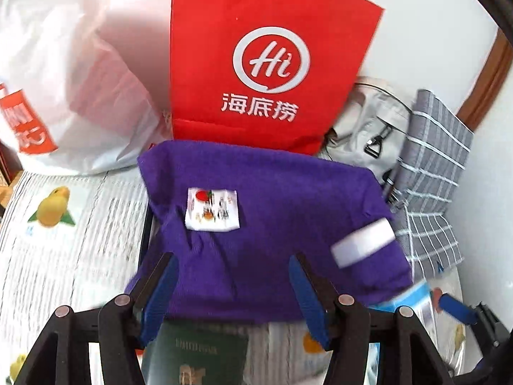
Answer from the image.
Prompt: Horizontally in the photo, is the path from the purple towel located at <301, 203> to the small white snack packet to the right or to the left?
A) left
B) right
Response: A

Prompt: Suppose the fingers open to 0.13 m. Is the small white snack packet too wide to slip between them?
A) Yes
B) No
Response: B

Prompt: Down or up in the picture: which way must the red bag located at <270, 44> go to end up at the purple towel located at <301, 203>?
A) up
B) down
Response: B

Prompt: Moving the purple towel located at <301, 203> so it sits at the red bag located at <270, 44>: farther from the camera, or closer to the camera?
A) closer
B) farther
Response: A

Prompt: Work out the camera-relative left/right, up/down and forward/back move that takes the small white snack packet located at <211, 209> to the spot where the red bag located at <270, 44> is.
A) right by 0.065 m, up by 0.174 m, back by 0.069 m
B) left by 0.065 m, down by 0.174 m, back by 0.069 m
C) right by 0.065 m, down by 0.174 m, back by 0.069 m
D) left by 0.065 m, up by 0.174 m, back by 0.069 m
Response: A

